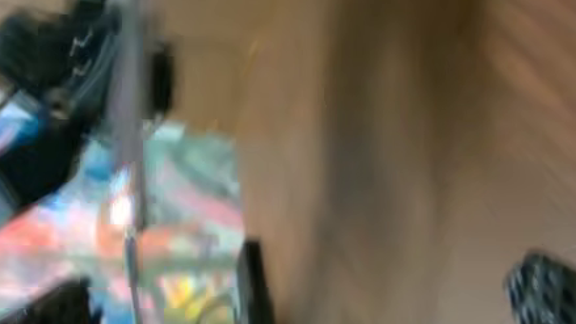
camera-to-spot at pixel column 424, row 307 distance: 25cm
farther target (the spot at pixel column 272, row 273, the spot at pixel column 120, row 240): the spot at pixel column 120, row 240
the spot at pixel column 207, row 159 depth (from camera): 103cm
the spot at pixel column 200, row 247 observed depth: 121cm
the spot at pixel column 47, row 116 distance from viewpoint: 31cm
